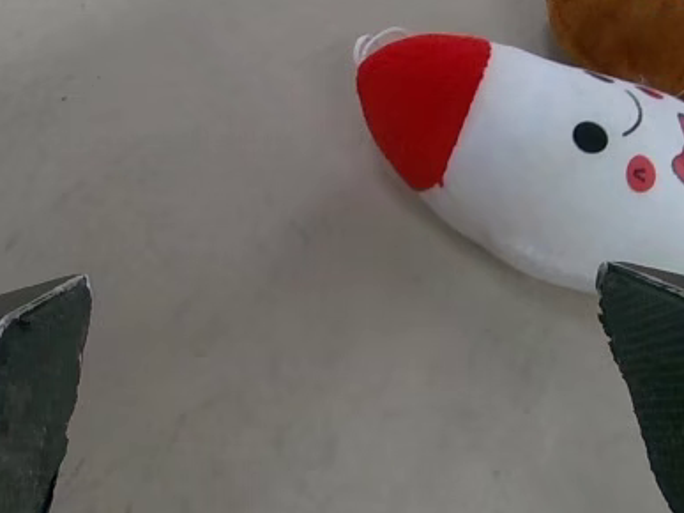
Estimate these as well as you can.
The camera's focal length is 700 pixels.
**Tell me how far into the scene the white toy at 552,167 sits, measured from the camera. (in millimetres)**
182 millimetres.

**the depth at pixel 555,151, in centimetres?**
18.2 centimetres.

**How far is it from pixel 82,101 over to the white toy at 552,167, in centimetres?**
13.8 centimetres.

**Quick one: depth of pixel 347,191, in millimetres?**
210 millimetres.

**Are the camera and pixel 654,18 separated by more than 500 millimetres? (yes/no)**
No.

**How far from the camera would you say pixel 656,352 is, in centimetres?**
9.3 centimetres.

